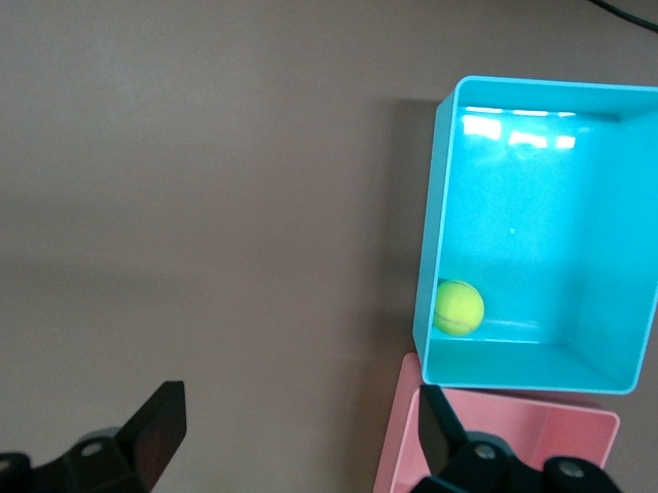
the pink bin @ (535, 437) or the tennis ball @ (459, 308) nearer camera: the tennis ball
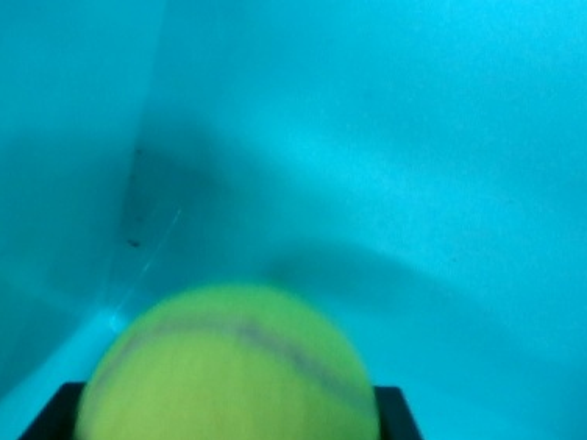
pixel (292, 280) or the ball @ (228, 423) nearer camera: the ball @ (228, 423)
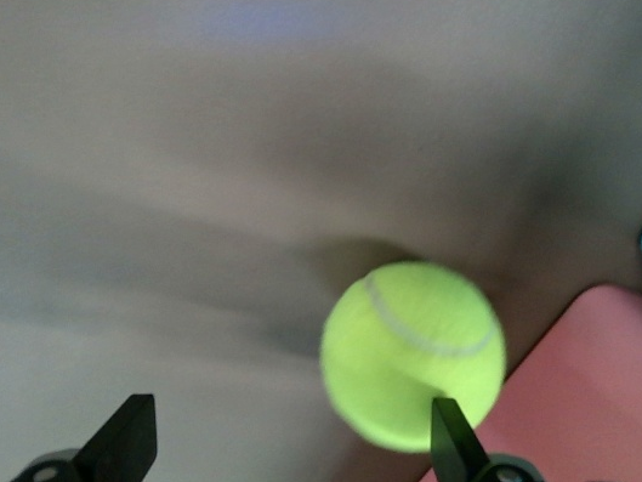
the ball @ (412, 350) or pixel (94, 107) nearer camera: pixel (94, 107)
